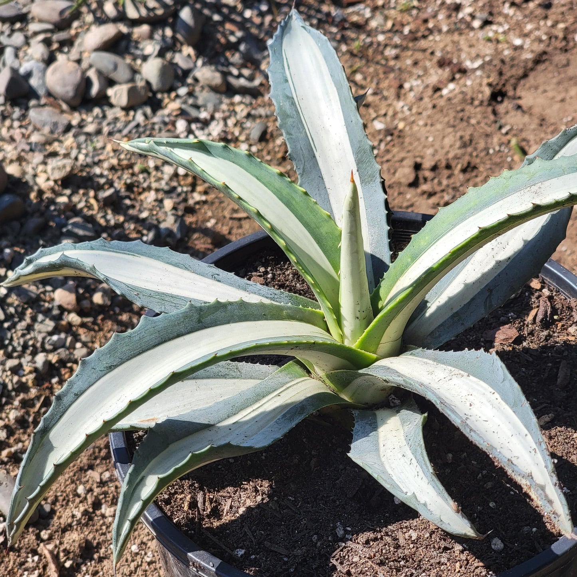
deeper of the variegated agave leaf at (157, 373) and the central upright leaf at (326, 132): the central upright leaf
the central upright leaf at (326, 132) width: 4.9cm
